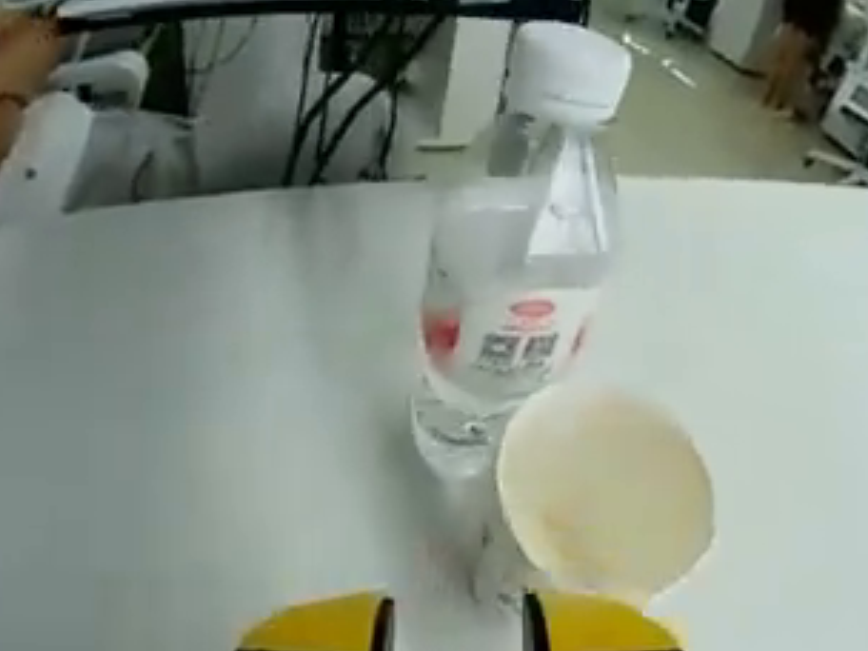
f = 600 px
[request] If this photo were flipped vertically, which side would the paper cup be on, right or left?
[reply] right
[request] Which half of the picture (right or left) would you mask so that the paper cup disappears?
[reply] right
